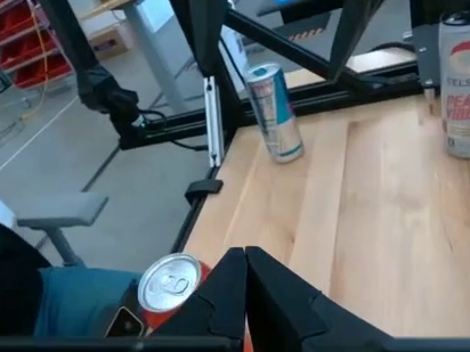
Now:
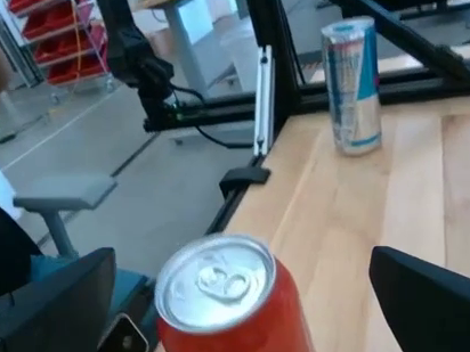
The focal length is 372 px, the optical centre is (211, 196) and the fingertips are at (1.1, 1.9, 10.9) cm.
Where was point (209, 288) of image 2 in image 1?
[166, 287]
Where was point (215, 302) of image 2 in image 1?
[169, 294]
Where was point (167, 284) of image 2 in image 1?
[144, 287]
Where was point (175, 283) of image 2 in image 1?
[148, 286]
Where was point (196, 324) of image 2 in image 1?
[161, 307]
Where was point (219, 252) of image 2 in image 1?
[172, 264]
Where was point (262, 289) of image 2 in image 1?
[195, 284]
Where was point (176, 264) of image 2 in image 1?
[149, 273]
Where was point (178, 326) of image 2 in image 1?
[152, 310]
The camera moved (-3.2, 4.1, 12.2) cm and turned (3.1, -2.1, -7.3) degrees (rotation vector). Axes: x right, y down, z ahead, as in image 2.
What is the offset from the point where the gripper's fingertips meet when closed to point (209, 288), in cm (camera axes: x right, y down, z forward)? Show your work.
Match in image 1: (166, 287)
Lens distortion: small
With the camera's turn undone = (166, 287) rotated by (-3.1, 2.1, 7.3) degrees = (167, 302)
Disparity in x = 167 - 209 = -42 px
Pixels from centre = 167 - 211 = -44 px
Depth = (focal length · move right - pixels from centre · move ahead) / disparity = (372 · (-3.2) - (-44) · 12.2) / (-42) = (-1190.4 - (-536.8)) / (-42) = -653.6 / (-42) = 15.6 cm
Right of the camera = (x - centre x) · depth / focal length = (209 - 211) · 15.6 / 372 = -0.1 cm
Down from the camera = (y - centre y) · depth / focal length = (288 - 196) · 15.6 / 372 = 3.9 cm
From the fingertips = (right, down, depth) - fingertips = (-0.1, 3.9, 15.6) - (1.1, 1.9, 10.9) = (-1.2, 2.0, 4.7) cm
Between the fingers? no
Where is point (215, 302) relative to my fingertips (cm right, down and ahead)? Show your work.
Match in image 1: (169, 294)
Lens distortion: small
With the camera's turn undone = (169, 294) rotated by (-3.1, 2.1, 7.3) degrees = (169, 310)
Disparity in x = 169 - 215 = -46 px
Pixels from centre = 169 - 211 = -42 px
Depth = (focal length · move right - pixels from centre · move ahead) / disparity = (372 · (-3.2) - (-42) · 12.2) / (-46) = (-1190.4 - (-512.4)) / (-46) = -678 / (-46) = 14.7 cm
Right of the camera = (x - centre x) · depth / focal length = (215 - 211) · 14.7 / 372 = 0.2 cm
Down from the camera = (y - centre y) · depth / focal length = (302 - 196) · 14.7 / 372 = 4.2 cm
From the fingertips = (right, down, depth) - fingertips = (0.2, 4.2, 14.7) - (1.1, 1.9, 10.9) = (-0.9, 2.3, 3.8) cm
Between the fingers? no
